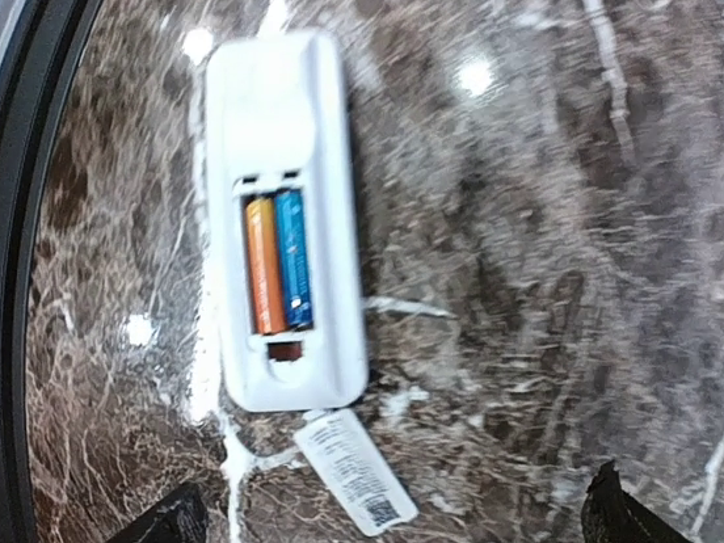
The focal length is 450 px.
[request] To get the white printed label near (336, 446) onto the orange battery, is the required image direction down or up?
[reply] up
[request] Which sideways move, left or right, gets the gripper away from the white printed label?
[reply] right
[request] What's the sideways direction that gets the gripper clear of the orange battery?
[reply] right
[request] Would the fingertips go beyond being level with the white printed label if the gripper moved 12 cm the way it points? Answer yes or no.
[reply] Yes.
